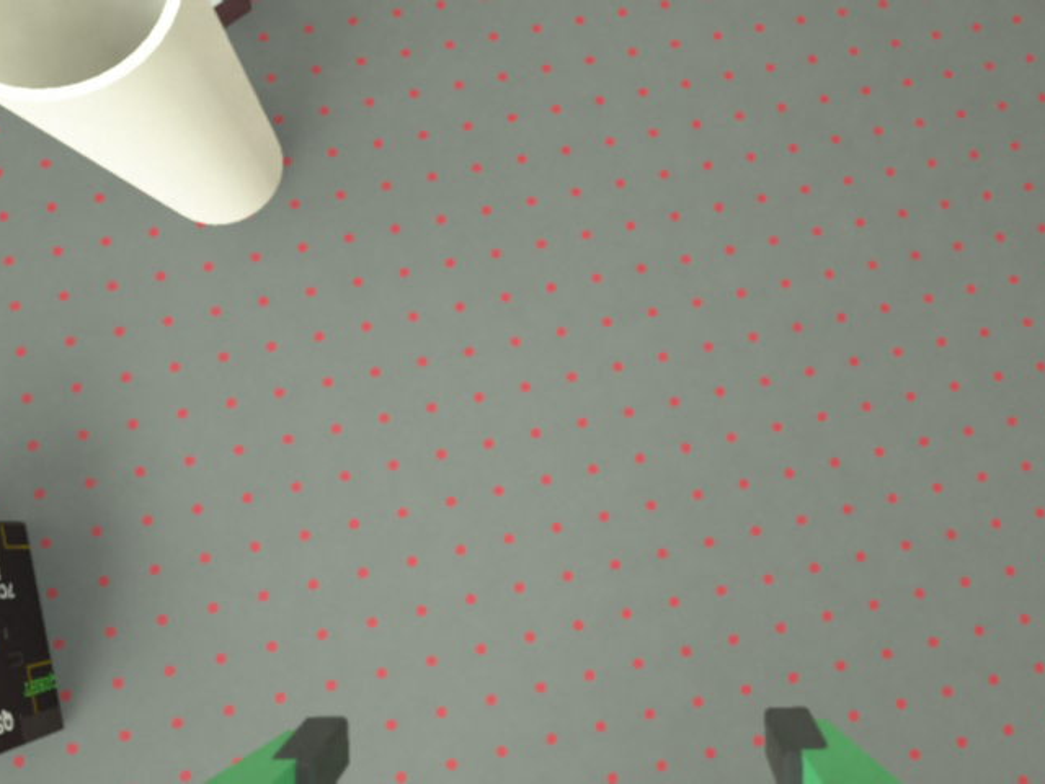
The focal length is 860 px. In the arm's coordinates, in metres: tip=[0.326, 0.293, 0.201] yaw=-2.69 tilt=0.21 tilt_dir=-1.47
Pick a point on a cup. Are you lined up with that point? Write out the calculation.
Cup: at (131, 113)
Where the gripper would land: (557, 612)
Error right in the picture ≈ -0.112 m
Error up in the picture ≈ 0.143 m
Picture right, in the arm's axes = (cos(yaw), sin(yaw)) = (cos(-2.69), sin(-2.69)) = (-0.900, -0.436)
Picture up, in the arm's axes = (-sin(yaw), cos(yaw)) = (0.436, -0.900)
Move = error right × picture right + error up × picture up = -0.112 × (-0.900, -0.436) + 0.143 × (0.436, -0.900) = (0.163, -0.080) m
Target = tip + move = (0.326, 0.293) + (0.163, -0.080) = (0.489, 0.213) m
Distance to move = √(0.163² + (-0.080)²) = 0.182 m
Lined up (within 0.02 m)? 0.182 ≥ 0.02, so no
